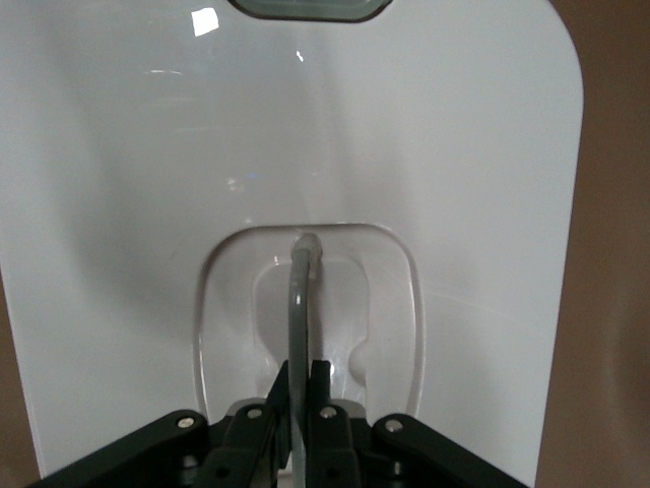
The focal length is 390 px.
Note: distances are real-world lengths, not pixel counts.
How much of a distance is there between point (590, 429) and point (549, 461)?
0.197ft

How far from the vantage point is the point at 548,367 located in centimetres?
19.0

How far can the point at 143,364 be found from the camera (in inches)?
6.37

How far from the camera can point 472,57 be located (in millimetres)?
177

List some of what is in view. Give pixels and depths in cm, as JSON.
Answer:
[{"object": "thin grey handle", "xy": [299, 305], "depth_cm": 11.9}]

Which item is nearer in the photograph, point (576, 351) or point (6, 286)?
point (6, 286)

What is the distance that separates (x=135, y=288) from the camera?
6.35 inches

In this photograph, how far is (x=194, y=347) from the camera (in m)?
0.169

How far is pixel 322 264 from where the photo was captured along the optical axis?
0.581 feet

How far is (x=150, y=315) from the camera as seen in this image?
164mm

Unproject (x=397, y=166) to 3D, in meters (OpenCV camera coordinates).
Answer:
(0.031, -0.036, 0.174)

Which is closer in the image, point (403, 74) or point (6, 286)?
point (6, 286)

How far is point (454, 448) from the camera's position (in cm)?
10.1

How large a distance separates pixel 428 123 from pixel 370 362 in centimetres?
11.2

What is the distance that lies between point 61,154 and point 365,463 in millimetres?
150

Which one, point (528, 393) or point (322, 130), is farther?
point (528, 393)

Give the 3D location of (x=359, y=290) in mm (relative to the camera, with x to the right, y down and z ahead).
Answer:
(14, 19, 181)

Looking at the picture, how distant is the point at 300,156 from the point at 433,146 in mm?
61
